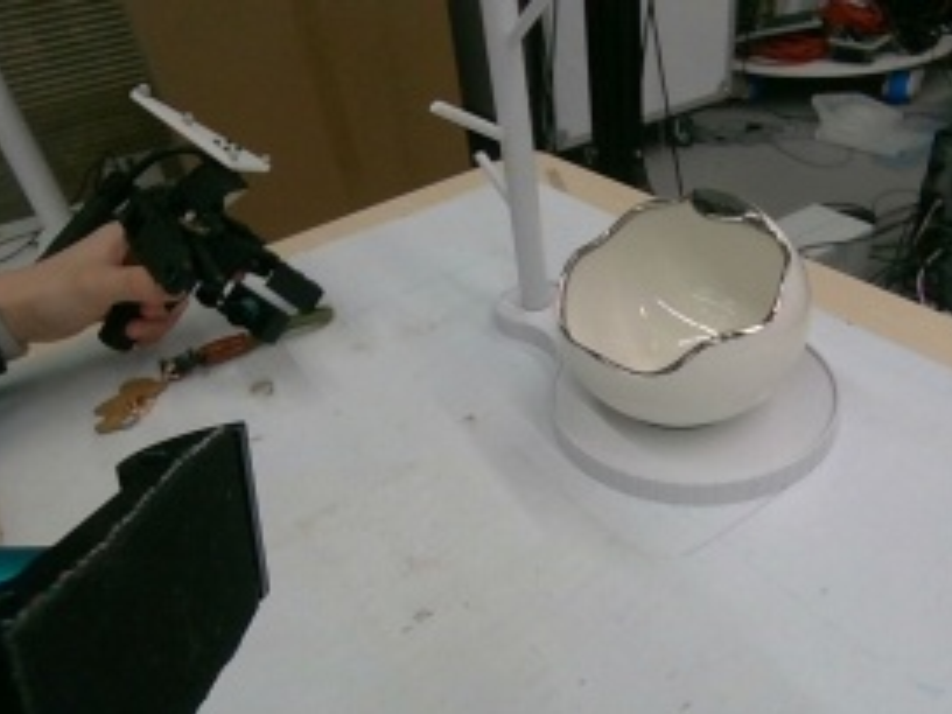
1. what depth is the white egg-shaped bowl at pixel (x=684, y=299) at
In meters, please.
around 0.440 meters
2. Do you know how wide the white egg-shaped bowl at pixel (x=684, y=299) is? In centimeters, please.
around 12.8 centimeters
